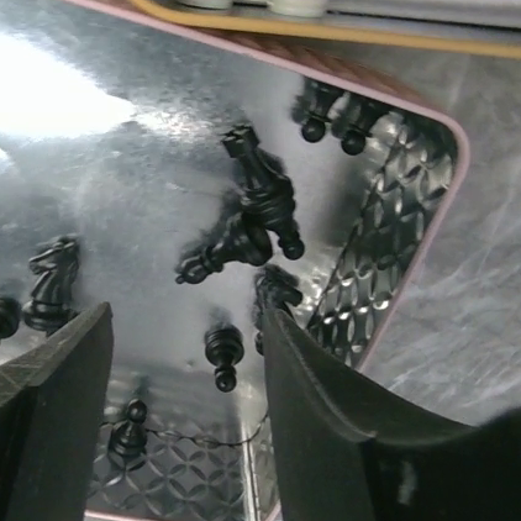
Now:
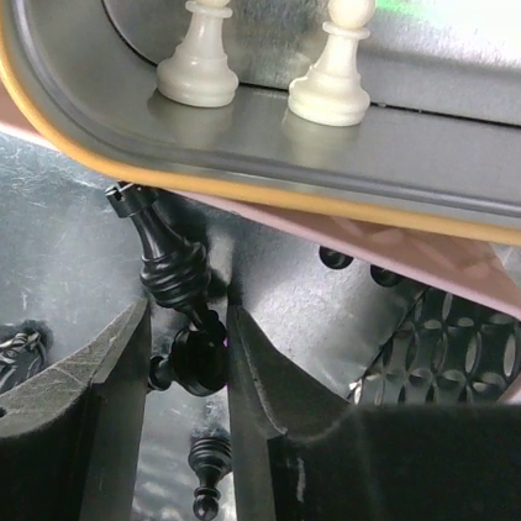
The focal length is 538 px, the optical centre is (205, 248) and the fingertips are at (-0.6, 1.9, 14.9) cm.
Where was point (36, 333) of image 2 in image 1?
[71, 242]
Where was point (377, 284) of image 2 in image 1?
[347, 155]
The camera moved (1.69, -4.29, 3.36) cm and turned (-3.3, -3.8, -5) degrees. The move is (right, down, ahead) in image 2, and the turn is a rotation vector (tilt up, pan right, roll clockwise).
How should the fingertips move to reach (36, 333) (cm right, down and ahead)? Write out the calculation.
Match in image 1: (71, 242)
Lens distortion: small
With the camera's turn undone = (71, 242) rotated by (3.3, 3.8, 5) degrees = (110, 201)
Shift in y = 201 - 333 = -132 px
Pixels from centre = 201 - 248 = -47 px
Depth = (focal length * move down - pixels from centre * move ahead) / shift = (538 * (-4.29) - (-47) * 3.36) / (-132) = (-2308.02 - (-157.92)) / (-132) = -2150.1 / (-132) = 16.3 cm
Right of the camera = (x - centre x) * depth / focal length = (36 - 205) * 16.3 / 538 = -5.1 cm
Down from the camera = (y - centre y) * depth / focal length = (333 - 248) * 16.3 / 538 = 2.6 cm
Offset = (right, down, depth) - fingertips = (-5.1, 2.6, 16.3) - (-0.6, 1.9, 14.9) = (-4.5, 0.7, 1.4) cm
Would closing now pinch that exact spot? maybe
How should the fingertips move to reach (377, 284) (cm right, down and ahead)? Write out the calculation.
Match in image 1: (347, 155)
Lens distortion: small
With the camera's turn undone = (347, 155) rotated by (3.3, 3.8, 5) degrees = (397, 135)
Shift in y = 135 - 284 = -149 px
Pixels from centre = 135 - 248 = -113 px
Depth = (focal length * move down - pixels from centre * move ahead) / shift = (538 * (-4.29) - (-113) * 3.36) / (-149) = (-2308.02 - (-379.68)) / (-149) = -1928.34 / (-149) = 12.9 cm
Right of the camera = (x - centre x) * depth / focal length = (377 - 205) * 12.9 / 538 = 4.1 cm
Down from the camera = (y - centre y) * depth / focal length = (284 - 248) * 12.9 / 538 = 0.9 cm
Offset = (right, down, depth) - fingertips = (4.1, 0.9, 12.9) - (-0.6, 1.9, 14.9) = (4.7, -1.0, -2.0) cm
Would closing now pinch that exact spot? no
